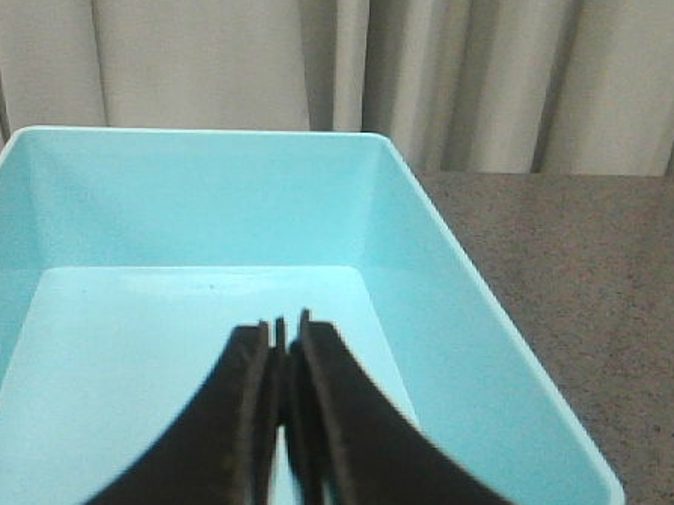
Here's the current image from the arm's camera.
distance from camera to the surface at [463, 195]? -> 68.1 cm.
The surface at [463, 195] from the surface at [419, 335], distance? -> 30.1 cm.
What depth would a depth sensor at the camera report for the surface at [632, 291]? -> 55.2 cm.
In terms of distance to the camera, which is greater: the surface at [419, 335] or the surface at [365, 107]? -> The surface at [365, 107].
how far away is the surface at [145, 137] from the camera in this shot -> 46.2 cm.
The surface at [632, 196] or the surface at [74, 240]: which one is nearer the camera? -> The surface at [74, 240].
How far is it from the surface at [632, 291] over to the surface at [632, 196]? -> 18.6 cm.
